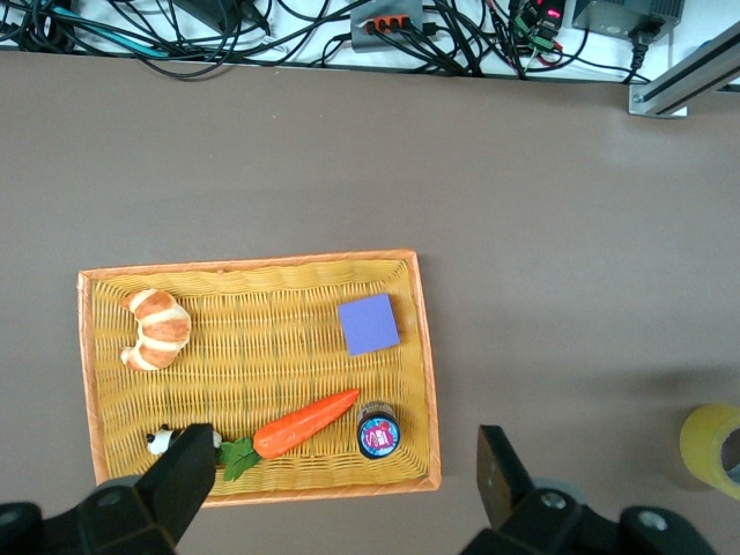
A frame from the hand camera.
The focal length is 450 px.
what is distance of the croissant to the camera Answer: 52.6 cm
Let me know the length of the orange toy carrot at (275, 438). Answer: 13.7 cm
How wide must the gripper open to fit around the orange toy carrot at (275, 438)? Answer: 3.5 cm
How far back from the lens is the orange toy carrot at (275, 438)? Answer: 53.8 cm
